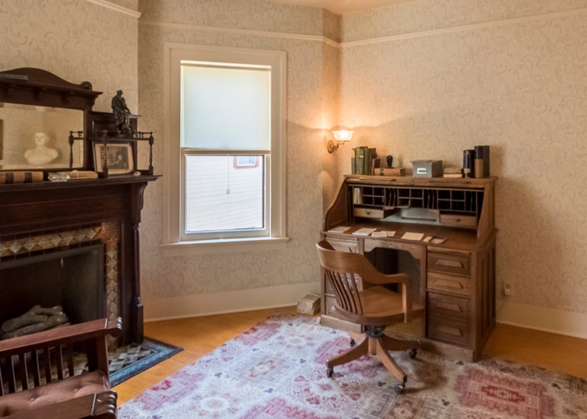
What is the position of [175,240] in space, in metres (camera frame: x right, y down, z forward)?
(-0.97, 0.24, 3.43)

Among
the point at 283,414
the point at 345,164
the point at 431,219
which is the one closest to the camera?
the point at 283,414

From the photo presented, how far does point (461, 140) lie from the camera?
3275 millimetres

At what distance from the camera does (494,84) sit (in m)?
3.09

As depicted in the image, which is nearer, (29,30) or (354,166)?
(29,30)

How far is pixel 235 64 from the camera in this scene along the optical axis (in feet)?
11.1

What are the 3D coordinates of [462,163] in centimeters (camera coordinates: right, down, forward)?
(142, -39, 328)

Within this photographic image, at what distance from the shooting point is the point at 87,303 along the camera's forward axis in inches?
115

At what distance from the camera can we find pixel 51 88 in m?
2.48

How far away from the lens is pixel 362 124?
3.73m

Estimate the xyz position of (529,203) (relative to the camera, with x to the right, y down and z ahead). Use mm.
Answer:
(1879, -53, 3082)

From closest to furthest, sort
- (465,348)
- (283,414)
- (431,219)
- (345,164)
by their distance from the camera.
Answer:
(283,414) < (465,348) < (431,219) < (345,164)

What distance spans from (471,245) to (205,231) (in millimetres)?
2127

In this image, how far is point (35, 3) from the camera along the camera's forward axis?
2.51 m

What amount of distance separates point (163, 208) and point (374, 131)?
77.7 inches

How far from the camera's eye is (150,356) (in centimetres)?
289

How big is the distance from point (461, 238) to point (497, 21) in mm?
1759

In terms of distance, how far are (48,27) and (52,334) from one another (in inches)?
76.4

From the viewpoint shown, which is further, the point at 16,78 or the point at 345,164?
the point at 345,164

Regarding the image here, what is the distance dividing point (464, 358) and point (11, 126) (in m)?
3.14

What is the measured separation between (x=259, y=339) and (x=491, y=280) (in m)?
1.85

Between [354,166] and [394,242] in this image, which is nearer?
[394,242]

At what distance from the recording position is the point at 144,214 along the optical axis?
10.9 feet
